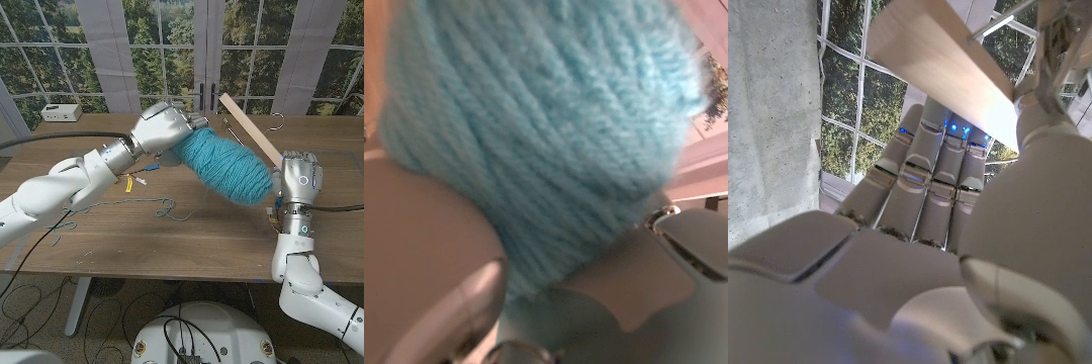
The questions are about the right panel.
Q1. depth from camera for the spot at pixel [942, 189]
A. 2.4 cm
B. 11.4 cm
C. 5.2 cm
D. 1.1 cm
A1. B. 11.4 cm

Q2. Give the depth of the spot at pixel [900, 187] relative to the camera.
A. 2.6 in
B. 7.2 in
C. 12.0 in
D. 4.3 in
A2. D. 4.3 in

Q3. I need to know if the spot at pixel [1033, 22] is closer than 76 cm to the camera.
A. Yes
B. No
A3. A. Yes

